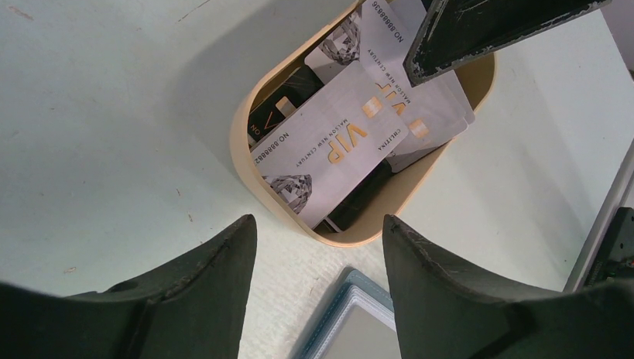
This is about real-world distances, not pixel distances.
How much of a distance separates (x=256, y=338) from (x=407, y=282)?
0.406 ft

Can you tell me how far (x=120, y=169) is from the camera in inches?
6.47

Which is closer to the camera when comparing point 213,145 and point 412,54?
point 412,54

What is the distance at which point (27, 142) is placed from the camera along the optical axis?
149 millimetres

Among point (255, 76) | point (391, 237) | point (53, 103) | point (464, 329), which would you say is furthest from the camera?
point (255, 76)

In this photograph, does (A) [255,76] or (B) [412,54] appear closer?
(B) [412,54]

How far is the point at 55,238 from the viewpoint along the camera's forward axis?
0.499 feet

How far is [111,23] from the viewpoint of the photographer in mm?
164

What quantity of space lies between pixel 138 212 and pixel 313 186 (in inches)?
3.52

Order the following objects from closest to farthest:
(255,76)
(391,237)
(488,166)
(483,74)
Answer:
(391,237) → (255,76) → (483,74) → (488,166)

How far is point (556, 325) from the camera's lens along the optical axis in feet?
0.140

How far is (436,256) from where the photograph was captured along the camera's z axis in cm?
9.3

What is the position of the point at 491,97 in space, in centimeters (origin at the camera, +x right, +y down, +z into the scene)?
(15.3, -7.1, 28.7)

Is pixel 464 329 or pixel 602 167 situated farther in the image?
pixel 602 167

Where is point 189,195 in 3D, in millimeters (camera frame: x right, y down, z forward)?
(-68, 9, 178)

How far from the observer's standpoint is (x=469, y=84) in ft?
0.759

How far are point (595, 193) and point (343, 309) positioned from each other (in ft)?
1.114

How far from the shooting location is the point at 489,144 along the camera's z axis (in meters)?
0.284

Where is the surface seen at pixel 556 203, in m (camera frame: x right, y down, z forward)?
(0.240, 0.025, 0.326)

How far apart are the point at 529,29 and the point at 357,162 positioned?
10.2 cm

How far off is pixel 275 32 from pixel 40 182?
144 millimetres

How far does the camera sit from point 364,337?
207mm

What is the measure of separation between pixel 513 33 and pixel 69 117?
0.673 ft
